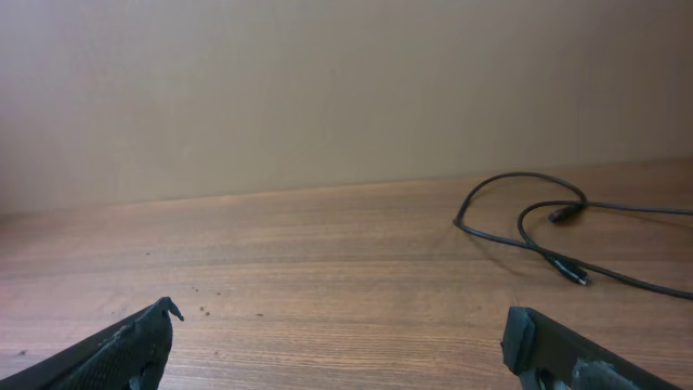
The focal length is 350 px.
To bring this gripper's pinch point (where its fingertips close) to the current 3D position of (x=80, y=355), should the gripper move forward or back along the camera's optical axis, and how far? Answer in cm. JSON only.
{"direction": "back", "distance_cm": 3.1}

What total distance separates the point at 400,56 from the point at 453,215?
253mm

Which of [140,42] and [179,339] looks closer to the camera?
[179,339]

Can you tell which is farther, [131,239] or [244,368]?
[131,239]

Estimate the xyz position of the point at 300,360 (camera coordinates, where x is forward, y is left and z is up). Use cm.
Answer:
(31.4, 3.8, -14.9)

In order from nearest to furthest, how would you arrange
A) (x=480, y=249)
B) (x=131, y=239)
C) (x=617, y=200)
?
(x=480, y=249) → (x=617, y=200) → (x=131, y=239)

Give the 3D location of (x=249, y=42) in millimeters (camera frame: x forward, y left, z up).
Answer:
(566, 151, 245)

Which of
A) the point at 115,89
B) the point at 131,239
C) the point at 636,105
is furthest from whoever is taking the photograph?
the point at 115,89

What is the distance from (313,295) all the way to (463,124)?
0.366m

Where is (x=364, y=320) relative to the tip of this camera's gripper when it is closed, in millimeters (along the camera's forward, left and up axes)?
(249, -21, -89)

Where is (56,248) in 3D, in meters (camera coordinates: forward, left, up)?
(0.611, 0.504, -0.096)

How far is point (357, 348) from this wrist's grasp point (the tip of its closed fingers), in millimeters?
243

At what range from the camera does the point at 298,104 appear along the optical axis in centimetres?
59.8

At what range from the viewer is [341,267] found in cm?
42.8

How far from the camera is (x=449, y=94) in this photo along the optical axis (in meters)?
0.549

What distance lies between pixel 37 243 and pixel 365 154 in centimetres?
62.7

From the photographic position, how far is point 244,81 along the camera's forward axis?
1.956ft

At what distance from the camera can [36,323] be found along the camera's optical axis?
1.401 ft

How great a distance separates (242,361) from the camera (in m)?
0.323

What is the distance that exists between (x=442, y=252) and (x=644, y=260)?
0.650 ft

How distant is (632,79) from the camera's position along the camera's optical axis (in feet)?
1.625

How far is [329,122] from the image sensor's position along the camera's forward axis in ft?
1.982

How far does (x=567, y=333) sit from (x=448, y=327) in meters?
0.263

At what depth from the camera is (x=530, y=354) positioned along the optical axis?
3.38 inches

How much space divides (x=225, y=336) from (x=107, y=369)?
0.314 metres

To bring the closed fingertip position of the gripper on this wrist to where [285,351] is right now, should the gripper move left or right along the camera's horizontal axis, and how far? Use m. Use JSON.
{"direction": "left", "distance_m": 0.054}
